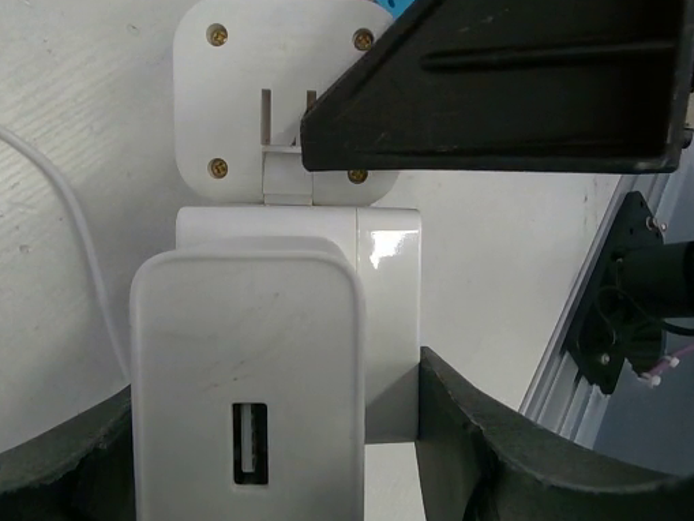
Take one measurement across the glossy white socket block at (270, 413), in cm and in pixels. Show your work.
True span ~ 3.6 cm
Opposite edges: (134, 413), (363, 413)
Span in the image = 363 - 134 = 229 px
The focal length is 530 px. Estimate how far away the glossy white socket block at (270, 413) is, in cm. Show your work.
Depth = focal length * true span / span in the image = 530 * 3.6 / 229 = 8.3 cm
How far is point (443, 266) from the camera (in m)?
0.344
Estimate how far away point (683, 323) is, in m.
0.456
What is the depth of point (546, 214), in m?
0.427
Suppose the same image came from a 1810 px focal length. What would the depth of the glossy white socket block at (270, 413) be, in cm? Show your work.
Depth = focal length * true span / span in the image = 1810 * 3.6 / 229 = 28.5 cm
